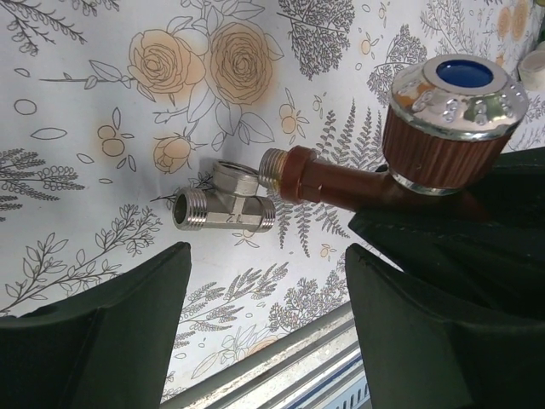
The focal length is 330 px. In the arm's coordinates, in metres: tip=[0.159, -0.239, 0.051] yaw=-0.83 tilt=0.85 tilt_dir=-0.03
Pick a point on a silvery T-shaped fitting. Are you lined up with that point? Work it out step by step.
Silvery T-shaped fitting: pixel (233, 208)
Spot straight below the gripper: (234, 232)
Error right in the picture: about 0.000 m
Error up in the picture: about 0.013 m
Picture right, in the arm's axes = (cos(yaw), sin(yaw)) = (cos(-0.83), sin(-0.83)) = (0.675, -0.738)
Picture up, in the arm's axes = (-sin(yaw), cos(yaw)) = (0.738, 0.675)
Move = error right * picture right + error up * picture up = 0.000 * (0.675, -0.738) + 0.013 * (0.738, 0.675) = (0.010, 0.009) m
Target = tip + move = (0.159, -0.239) + (0.010, 0.009) = (0.169, -0.230) m
Distance to move = sqrt(0.010^2 + 0.009^2) = 0.013 m
Lined up (within 0.02 m)? 0.013 < 0.02, so yes
